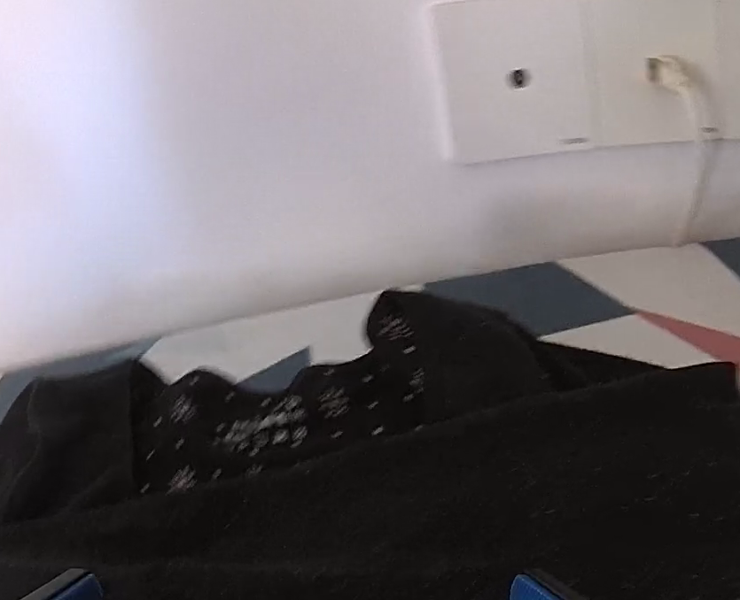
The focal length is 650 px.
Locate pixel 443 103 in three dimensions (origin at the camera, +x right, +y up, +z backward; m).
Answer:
(0.040, 0.105, -0.341)

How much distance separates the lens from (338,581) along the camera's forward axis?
18.5 centimetres

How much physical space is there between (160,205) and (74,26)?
0.11m

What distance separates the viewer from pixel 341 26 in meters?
0.32

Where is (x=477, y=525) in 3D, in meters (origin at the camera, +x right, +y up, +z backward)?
(0.035, -0.070, -0.199)

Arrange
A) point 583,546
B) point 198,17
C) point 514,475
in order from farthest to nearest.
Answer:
1. point 198,17
2. point 514,475
3. point 583,546

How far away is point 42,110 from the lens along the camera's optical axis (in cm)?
32.1

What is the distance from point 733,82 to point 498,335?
230 millimetres

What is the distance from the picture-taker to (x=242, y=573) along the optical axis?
0.639 ft

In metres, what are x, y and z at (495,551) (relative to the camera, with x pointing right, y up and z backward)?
(0.040, -0.075, -0.190)

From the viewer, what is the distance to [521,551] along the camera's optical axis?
7.46 inches

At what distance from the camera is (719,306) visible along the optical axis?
31.9cm

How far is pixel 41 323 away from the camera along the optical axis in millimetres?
378

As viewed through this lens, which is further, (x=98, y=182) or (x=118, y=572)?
(x=98, y=182)

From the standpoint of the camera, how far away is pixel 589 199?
373 millimetres

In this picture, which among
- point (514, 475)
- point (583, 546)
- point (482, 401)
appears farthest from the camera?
point (482, 401)

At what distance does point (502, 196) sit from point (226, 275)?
0.16 m

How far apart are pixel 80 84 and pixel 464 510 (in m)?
0.28

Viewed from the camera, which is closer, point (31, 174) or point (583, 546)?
point (583, 546)

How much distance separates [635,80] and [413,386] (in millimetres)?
220

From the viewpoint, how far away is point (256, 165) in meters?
0.35

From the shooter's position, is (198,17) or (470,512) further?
(198,17)

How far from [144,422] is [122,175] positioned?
5.55 inches
